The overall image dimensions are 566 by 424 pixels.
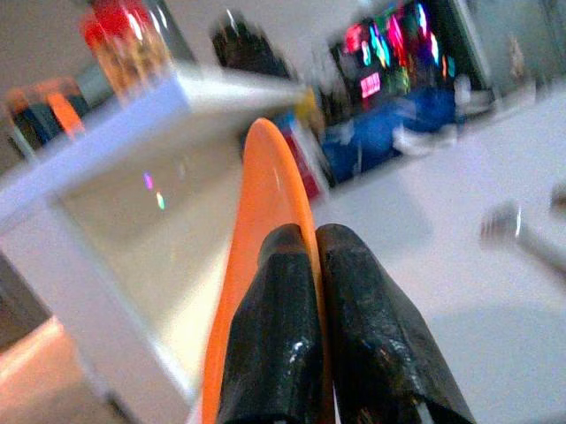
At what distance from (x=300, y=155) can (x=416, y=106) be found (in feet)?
1.09

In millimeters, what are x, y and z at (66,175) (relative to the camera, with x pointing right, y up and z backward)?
(-205, 29, -333)

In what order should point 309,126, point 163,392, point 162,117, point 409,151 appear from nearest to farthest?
point 162,117
point 163,392
point 409,151
point 309,126

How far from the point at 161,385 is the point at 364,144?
72.9cm

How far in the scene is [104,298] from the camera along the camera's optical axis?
38.2 centimetres

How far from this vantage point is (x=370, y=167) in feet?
3.10

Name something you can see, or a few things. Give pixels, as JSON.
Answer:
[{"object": "orange plate", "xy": [257, 213]}]

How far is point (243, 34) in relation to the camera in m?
1.09

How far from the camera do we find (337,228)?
0.09 m

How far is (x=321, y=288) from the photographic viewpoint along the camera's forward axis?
0.244ft

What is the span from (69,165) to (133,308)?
0.586ft

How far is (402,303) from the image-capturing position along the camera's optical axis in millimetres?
65

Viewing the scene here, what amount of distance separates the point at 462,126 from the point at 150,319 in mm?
829

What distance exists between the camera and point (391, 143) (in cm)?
91.2

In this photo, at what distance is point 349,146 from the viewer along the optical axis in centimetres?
94.7

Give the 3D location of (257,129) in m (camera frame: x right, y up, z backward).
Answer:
(-0.012, 0.036, -0.166)

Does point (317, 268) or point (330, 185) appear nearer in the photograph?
point (317, 268)

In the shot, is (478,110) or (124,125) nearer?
(124,125)
